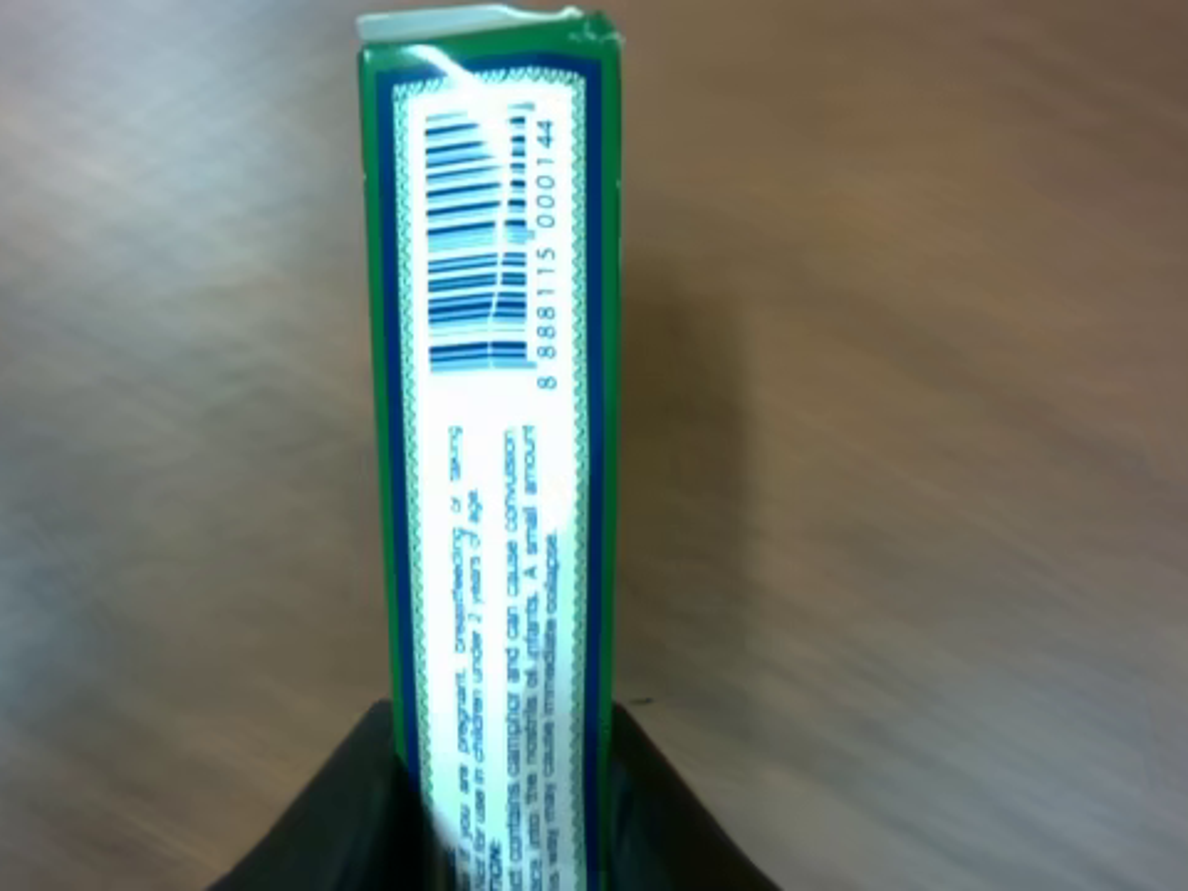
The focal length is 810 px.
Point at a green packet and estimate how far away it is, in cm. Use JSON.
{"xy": [488, 77], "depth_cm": 6.5}
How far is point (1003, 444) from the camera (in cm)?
12.8
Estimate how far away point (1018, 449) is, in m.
0.13
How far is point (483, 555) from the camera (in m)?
0.07
